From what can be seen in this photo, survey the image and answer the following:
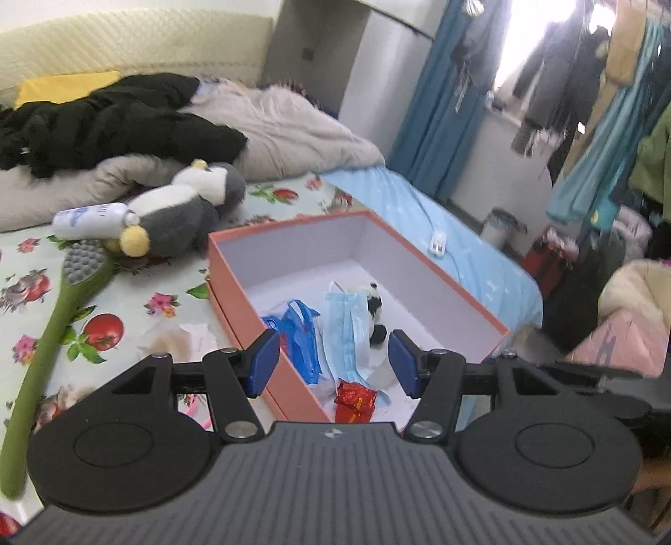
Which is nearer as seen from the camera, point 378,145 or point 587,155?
point 587,155

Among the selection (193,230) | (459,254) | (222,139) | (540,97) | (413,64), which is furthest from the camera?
(413,64)

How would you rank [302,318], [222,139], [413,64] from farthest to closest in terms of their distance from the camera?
[413,64]
[222,139]
[302,318]

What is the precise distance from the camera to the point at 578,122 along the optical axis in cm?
97.3

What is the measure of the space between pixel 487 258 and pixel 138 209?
2.843 feet

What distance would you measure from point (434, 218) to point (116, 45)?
187.2 cm

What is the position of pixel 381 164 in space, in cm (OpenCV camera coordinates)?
(18.2, -39.1, 119.7)

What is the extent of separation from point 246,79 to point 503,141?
191.9 centimetres

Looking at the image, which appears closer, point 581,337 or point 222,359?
point 222,359

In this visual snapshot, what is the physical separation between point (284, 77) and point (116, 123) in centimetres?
176.5

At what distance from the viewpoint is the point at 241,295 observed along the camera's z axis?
34.8 centimetres

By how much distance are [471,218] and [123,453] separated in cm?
268.4

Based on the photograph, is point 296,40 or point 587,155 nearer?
point 587,155

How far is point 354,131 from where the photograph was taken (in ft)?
7.177

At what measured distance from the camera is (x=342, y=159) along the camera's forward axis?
100.7cm

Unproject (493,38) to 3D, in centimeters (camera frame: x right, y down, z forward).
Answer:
(78.2, -111.0, 110.3)

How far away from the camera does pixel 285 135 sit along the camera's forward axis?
94.6 cm

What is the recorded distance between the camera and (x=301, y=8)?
1638 millimetres

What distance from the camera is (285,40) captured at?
177.0cm

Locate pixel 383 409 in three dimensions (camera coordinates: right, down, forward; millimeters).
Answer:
(66, 199, 392)

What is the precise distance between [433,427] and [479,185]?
2.610 metres

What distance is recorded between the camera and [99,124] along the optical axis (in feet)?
1.733

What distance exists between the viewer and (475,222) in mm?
2365
